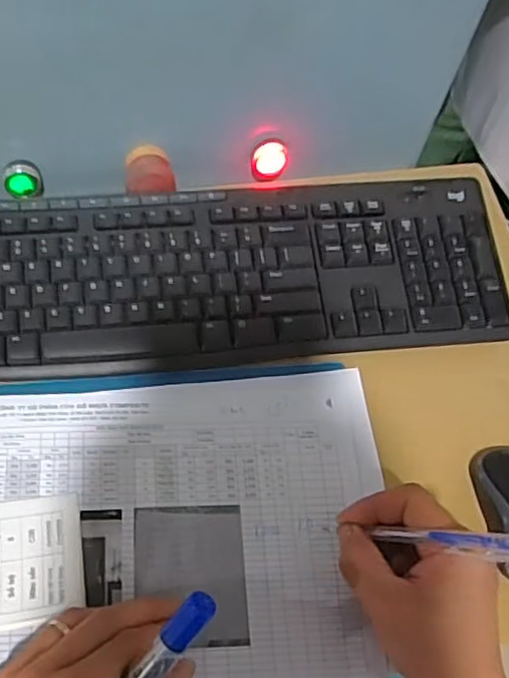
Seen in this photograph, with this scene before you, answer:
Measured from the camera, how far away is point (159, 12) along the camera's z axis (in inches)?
17.14

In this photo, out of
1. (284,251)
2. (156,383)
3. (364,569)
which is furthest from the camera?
(284,251)

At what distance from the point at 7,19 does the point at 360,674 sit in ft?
1.52

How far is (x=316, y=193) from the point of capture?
1.731 ft

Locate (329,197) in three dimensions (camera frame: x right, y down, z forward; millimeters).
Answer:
(57, -109, 526)

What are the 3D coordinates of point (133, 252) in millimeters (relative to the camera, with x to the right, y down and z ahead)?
(-92, -63, 477)

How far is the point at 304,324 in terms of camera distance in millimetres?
477

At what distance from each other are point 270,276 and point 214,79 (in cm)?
14.7

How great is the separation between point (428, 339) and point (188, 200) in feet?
0.69

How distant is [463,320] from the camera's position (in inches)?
19.74

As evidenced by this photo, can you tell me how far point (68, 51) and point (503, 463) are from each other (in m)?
0.40

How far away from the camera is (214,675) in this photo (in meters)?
0.36

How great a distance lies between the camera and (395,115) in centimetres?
55.9

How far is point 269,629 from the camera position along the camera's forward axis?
38.2 cm

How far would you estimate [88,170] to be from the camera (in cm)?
52.5

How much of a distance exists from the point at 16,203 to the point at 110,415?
7.08 inches

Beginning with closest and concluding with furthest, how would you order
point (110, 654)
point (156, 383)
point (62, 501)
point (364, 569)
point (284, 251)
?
point (110, 654)
point (364, 569)
point (62, 501)
point (156, 383)
point (284, 251)

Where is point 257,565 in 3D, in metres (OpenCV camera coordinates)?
(0.002, 0.149, 0.402)

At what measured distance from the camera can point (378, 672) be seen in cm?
37.9

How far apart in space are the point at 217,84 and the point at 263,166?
7.6cm

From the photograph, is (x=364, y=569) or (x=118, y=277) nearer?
(x=364, y=569)

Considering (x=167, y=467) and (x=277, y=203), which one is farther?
(x=277, y=203)
